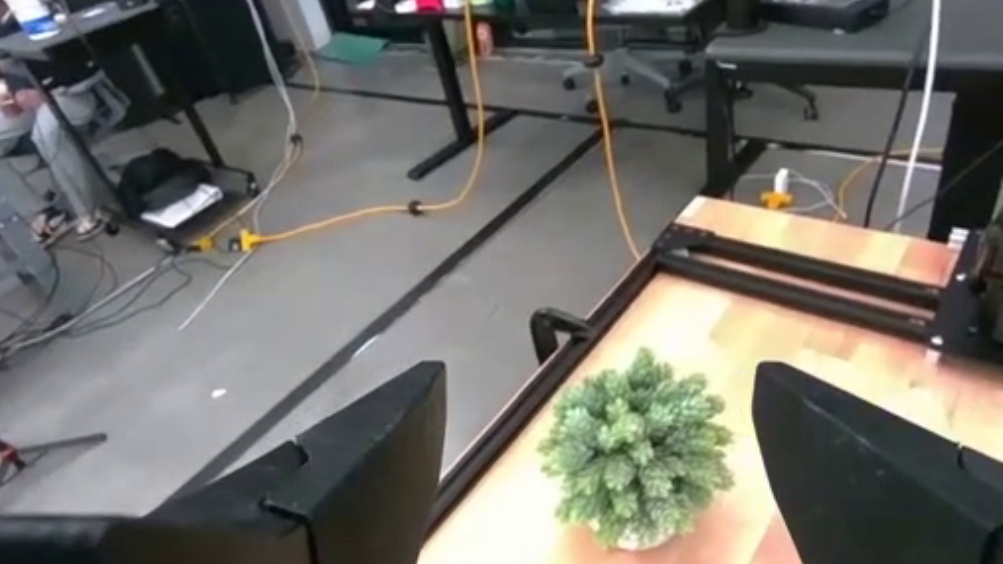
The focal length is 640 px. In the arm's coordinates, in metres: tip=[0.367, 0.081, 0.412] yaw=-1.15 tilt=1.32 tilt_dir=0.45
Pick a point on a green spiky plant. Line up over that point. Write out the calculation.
Green spiky plant: pixel (634, 446)
Going straight down, the gripper lands: below the image
Gap right in the image ≈ 0.030 m
Gap up in the image ≈ 0.233 m
Image right, in the arm's axes = (cos(yaw), sin(yaw)) = (cos(-1.15), sin(-1.15)) = (0.408, -0.913)
Image up, in the arm's axes = (-sin(yaw), cos(yaw)) = (0.913, 0.408)
Move = gap right × image right + gap up × image up = 0.030 × (0.408, -0.913) + 0.233 × (0.913, 0.408) = (0.225, 0.068) m
New position = tip + move = (0.367, 0.081) + (0.225, 0.068) = (0.592, 0.149) m
Length of the move = √(0.225² + 0.068²) = 0.235 m
Lined up before the move (within 0.02 m)? 0.235 ≥ 0.02, so no
